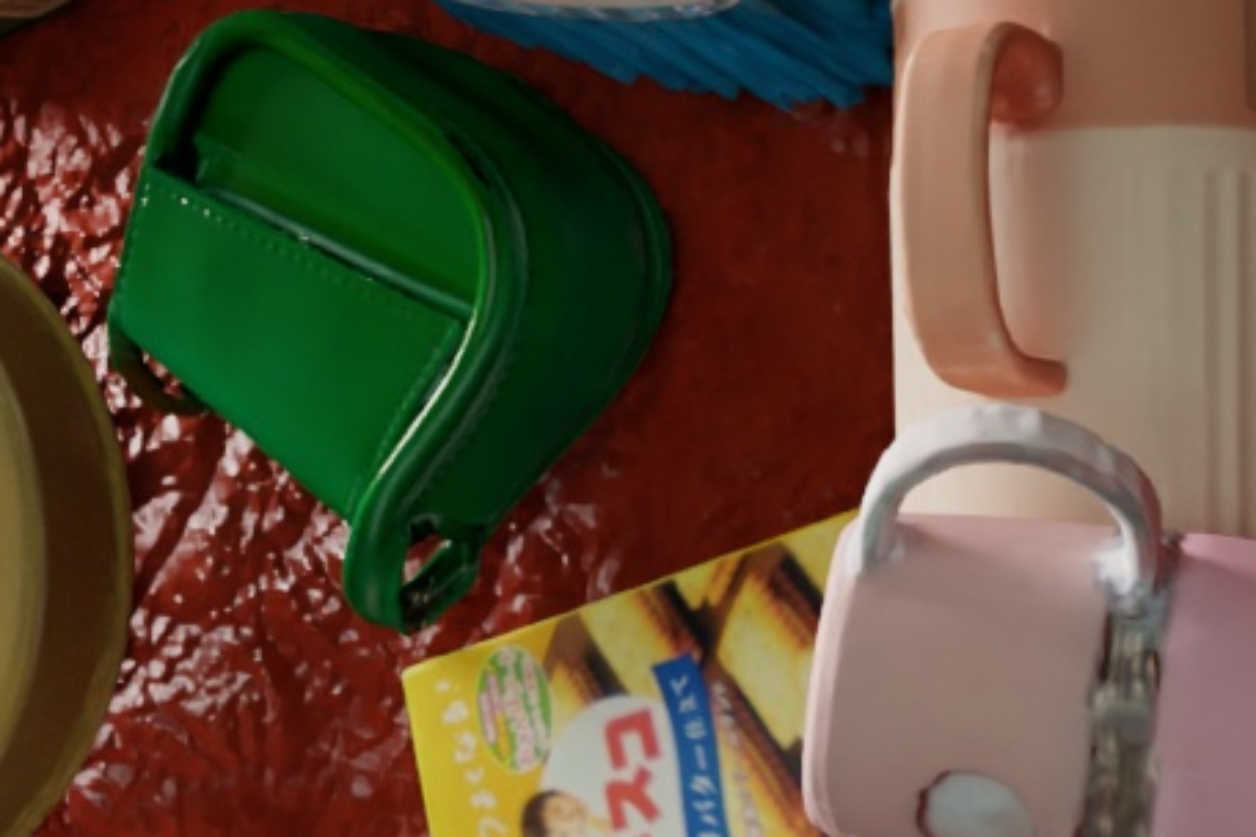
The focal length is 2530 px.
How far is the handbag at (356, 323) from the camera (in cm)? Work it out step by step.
Opposite edges: (171, 74), (605, 410)
Real span ~ 13.1 cm
Apparent span = sqrt((605 - 171)**2 + (410 - 74)**2) = 549 px
Depth = focal length * real span / apparent span = 2530 * 13.1 / 549 = 60.4 cm
